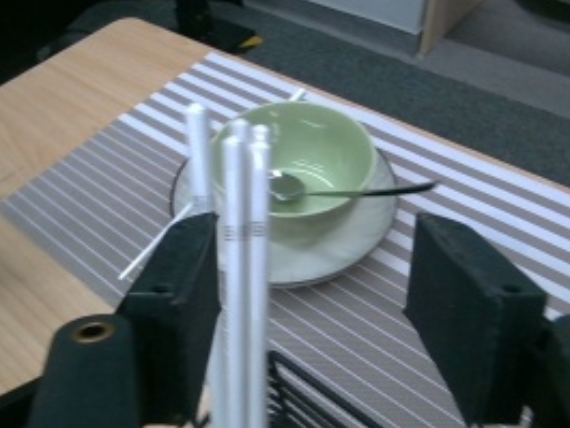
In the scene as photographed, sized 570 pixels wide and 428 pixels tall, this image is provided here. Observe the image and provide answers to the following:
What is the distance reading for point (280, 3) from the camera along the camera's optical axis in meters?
1.791

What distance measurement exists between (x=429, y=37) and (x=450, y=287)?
1.624 metres

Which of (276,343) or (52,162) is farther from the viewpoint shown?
(52,162)

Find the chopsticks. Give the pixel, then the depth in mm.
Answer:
(239, 284), 161 mm

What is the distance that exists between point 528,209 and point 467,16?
5.132ft

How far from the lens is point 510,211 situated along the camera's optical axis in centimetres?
38.8

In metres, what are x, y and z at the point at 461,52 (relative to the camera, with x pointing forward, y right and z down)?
(1.556, 0.582, -0.533)

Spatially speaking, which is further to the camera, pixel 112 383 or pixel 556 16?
pixel 556 16

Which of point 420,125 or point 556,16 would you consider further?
point 556,16

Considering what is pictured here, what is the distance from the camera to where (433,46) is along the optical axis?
1582mm

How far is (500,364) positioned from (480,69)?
1611 millimetres

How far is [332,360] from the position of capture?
0.315m

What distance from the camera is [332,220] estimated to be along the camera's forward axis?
0.325 meters

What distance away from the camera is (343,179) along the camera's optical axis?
1.221ft

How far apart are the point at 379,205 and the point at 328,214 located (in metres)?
0.076

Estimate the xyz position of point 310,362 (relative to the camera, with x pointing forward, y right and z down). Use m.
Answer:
(0.314, 0.017, 0.100)

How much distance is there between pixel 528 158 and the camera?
123.9cm

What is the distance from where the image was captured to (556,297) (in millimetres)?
336
